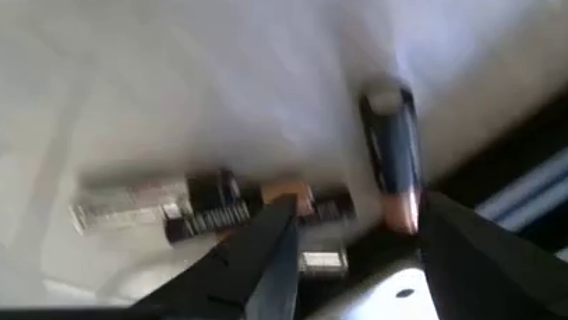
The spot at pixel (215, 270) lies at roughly 6.9 centimetres from the camera.
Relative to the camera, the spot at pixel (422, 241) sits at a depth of 10.2 centimetres.
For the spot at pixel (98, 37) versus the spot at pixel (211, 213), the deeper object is the spot at pixel (211, 213).
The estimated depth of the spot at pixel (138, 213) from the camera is 14.1 centimetres.
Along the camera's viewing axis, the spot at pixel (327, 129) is 12.9 centimetres out.
